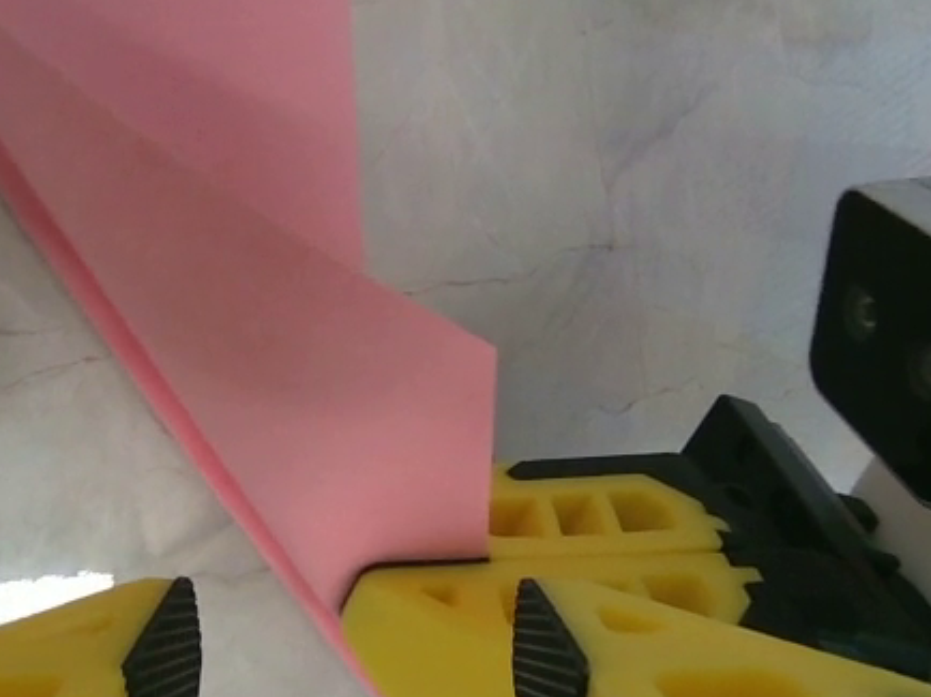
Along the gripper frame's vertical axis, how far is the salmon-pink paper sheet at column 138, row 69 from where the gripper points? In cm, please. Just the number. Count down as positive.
-4.9
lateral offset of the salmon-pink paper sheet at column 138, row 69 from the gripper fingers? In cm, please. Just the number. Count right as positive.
-3.2
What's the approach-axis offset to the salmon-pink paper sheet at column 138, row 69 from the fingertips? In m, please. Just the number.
0.059
